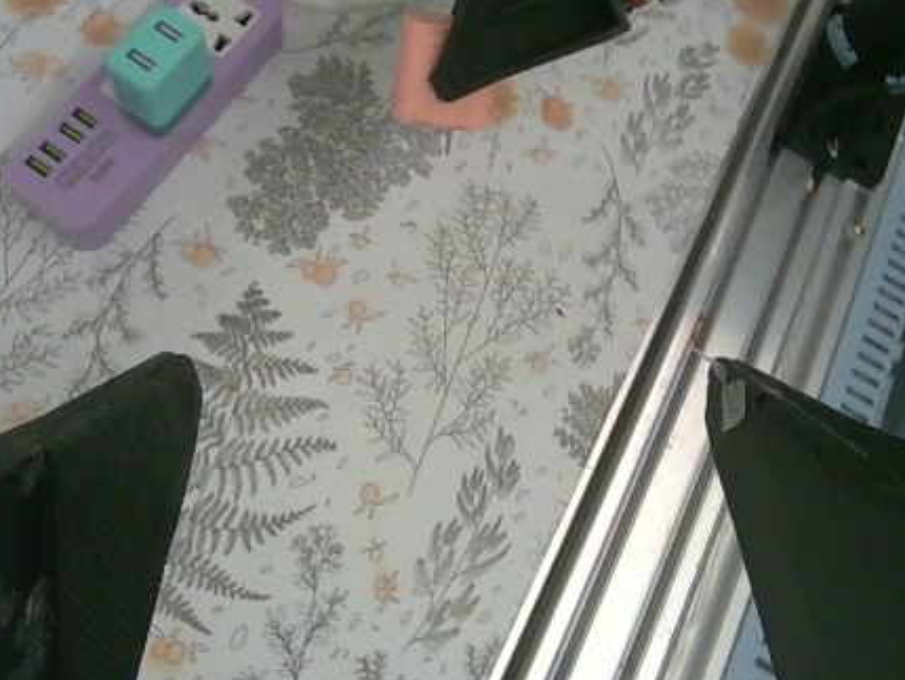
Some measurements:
Which of the teal plug at pixel <163, 62> or the orange plug at pixel <424, 30> does not have the other one to its left, from the camera's view? the teal plug
Reading the image from left to right, which do you come to first, the orange plug at pixel <424, 30> or the purple socket strip? the purple socket strip
